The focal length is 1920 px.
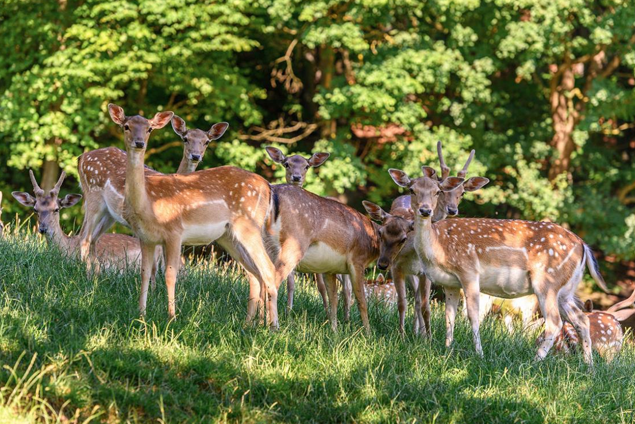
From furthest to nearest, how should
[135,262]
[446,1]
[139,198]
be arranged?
[446,1] > [135,262] > [139,198]

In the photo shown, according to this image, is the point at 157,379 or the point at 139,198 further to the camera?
the point at 139,198

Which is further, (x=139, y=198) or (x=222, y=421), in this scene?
(x=139, y=198)

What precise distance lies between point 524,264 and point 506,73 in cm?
2396

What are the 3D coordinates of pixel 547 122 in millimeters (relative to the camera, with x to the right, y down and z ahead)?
(4495, -1749, 37504)

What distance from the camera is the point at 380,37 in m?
36.0

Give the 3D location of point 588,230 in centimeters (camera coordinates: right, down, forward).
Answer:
(507, 35, 3591)

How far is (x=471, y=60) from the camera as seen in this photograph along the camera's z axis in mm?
35568

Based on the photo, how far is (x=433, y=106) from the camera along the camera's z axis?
3704 centimetres

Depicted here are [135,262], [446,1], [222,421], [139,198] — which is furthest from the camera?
[446,1]

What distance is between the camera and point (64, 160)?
1303 inches

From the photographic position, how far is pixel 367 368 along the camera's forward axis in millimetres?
14116

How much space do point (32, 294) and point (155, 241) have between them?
1.43 metres

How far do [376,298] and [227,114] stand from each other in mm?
16385

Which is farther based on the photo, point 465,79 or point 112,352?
point 465,79

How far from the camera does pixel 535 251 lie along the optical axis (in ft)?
56.7

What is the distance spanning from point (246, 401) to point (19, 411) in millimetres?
1968

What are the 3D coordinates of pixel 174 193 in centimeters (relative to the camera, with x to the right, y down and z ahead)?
(-117, -15, 1584)

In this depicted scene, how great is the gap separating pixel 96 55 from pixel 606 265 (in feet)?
37.8

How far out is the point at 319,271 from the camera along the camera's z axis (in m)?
17.2

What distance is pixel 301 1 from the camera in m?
34.0

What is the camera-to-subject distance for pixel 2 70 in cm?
3375

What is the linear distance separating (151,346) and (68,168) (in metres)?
19.1
